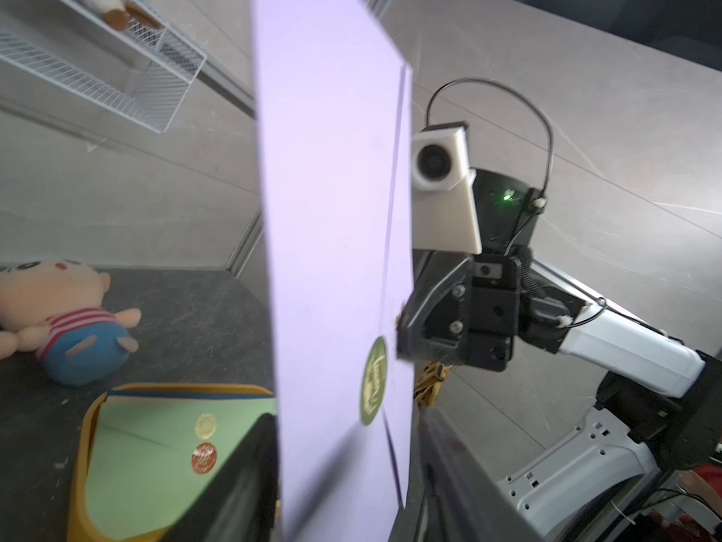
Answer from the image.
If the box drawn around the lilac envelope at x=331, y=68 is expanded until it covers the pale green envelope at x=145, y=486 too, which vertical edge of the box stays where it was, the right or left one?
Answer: right
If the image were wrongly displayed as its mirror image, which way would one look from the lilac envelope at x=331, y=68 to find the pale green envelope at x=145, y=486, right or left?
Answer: right
